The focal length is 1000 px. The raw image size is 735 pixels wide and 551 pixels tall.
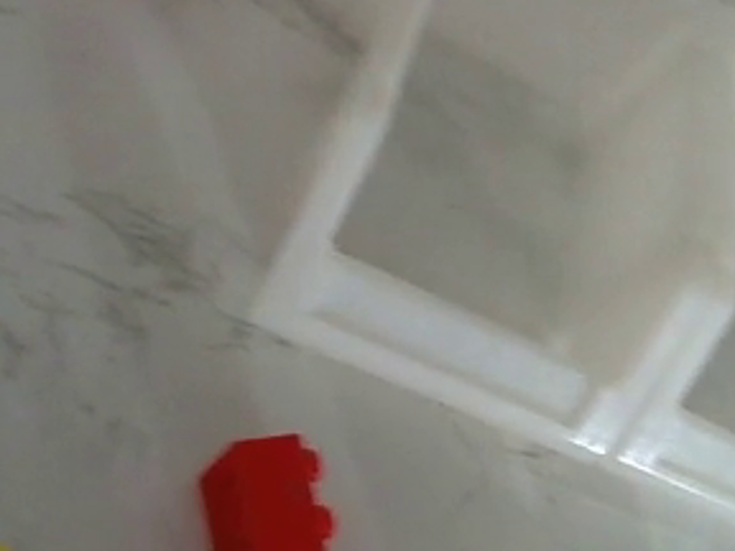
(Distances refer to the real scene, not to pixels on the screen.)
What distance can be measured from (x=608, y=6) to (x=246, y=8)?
5.30 inches

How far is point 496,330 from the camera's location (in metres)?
0.296

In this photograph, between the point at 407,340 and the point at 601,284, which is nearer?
the point at 407,340

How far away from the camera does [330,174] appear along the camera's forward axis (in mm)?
274

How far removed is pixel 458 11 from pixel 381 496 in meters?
0.196

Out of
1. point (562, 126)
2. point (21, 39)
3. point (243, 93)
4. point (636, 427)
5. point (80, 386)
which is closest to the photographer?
point (80, 386)

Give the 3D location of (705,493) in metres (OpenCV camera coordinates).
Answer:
(0.113, 0.073, 0.320)

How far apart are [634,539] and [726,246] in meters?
0.110

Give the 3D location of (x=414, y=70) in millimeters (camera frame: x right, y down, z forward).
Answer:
(19, -80, 394)

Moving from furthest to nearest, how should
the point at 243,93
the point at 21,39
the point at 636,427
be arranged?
1. the point at 243,93
2. the point at 21,39
3. the point at 636,427

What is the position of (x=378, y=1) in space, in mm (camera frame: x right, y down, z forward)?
(6, -110, 406)

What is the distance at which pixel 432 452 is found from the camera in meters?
0.323

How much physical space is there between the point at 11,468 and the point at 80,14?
15.3 cm

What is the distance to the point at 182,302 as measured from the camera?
31.1 cm

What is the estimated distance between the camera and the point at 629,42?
38.0cm

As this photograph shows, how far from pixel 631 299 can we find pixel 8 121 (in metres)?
0.198

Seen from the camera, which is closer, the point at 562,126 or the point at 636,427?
the point at 636,427

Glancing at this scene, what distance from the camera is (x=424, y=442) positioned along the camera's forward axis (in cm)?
32.4

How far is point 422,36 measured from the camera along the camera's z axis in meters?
0.405

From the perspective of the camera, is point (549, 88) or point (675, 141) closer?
point (675, 141)

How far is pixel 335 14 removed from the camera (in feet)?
1.286

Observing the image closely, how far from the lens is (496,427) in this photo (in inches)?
13.29

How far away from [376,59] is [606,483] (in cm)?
16.9
